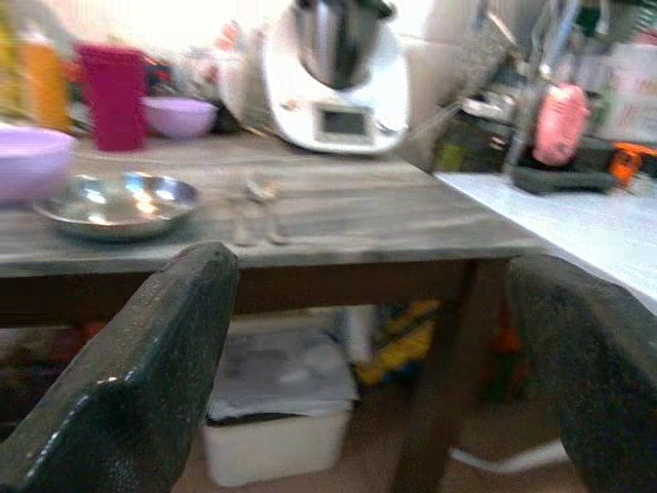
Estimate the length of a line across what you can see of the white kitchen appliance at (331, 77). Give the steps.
Real size ≈ 29.6 cm
Edge pixels: (264, 77), (408, 77)
Size in the image = 408 - 264 = 144 px
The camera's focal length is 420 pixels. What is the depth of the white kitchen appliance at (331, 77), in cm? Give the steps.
Distance = focal length × real size / size in the image = 420 × 29.6 / 144 = 86.3 cm
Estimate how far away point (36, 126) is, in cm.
81.2
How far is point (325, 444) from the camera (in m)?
0.920
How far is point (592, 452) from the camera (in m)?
0.070
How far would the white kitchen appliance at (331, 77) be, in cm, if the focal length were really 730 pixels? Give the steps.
Distance = focal length × real size / size in the image = 730 × 29.6 / 144 = 150.1 cm
